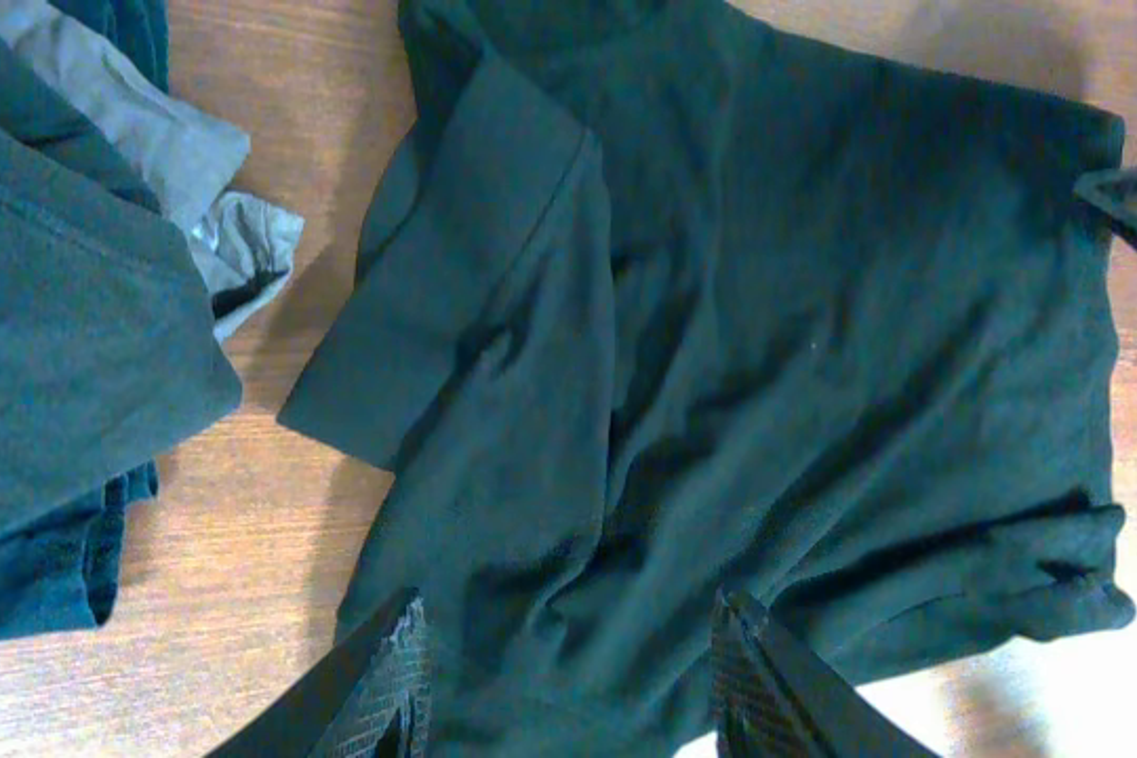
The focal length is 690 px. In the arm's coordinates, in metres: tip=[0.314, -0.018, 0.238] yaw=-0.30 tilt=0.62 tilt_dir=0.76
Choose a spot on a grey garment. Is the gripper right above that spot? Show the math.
Grey garment: pixel (247, 232)
Where the gripper would land: (404, 486)
Gap right in the picture ≈ -0.070 m
Gap up in the picture ≈ 0.108 m
Picture right, in the arm's axes = (cos(yaw), sin(yaw)) = (cos(-0.30), sin(-0.30)) = (0.955, -0.296)
Picture up, in the arm's axes = (-sin(yaw), cos(yaw)) = (0.296, 0.955)
Move = gap right × picture right + gap up × picture up = -0.070 × (0.955, -0.296) + 0.108 × (0.296, 0.955) = (-0.035, 0.124) m
Goal = tip + move = (0.314, -0.018) + (-0.035, 0.124) = (0.279, 0.106) m
Length of the move = √((-0.035)² + 0.124²) = 0.129 m
Lined up (within 0.02 m)? 0.129 ≥ 0.02, so no
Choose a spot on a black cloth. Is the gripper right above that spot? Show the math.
Black cloth: pixel (714, 358)
Where the gripper would land: (404, 486)
Gap right in the picture ≈ 0.167 m
Gap up in the picture ≈ 0.067 m
Picture right, in the arm's axes = (cos(yaw), sin(yaw)) = (cos(-0.30), sin(-0.30)) = (0.955, -0.296)
Picture up, in the arm's axes = (-sin(yaw), cos(yaw)) = (0.296, 0.955)
Move = gap right × picture right + gap up × picture up = 0.167 × (0.955, -0.296) + 0.067 × (0.296, 0.955) = (0.179, 0.015) m
Goal = tip + move = (0.314, -0.018) + (0.179, 0.015) = (0.493, -0.003) m
Length of the move = √(0.179² + 0.015²) = 0.180 m
Lined up (within 0.02 m)? 0.180 ≥ 0.02, so no
